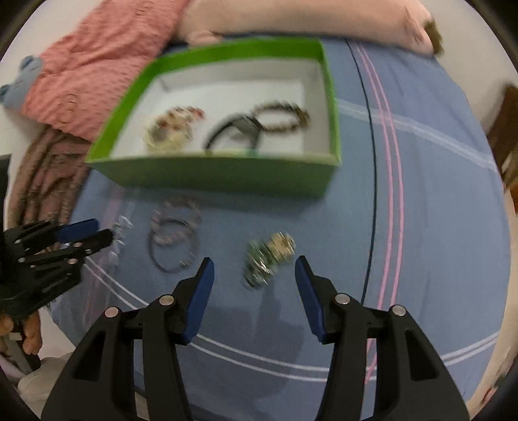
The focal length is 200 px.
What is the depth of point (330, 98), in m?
0.153
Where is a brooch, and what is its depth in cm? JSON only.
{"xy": [270, 259], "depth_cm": 17.4}
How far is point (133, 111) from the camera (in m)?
0.232
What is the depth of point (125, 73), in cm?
27.3
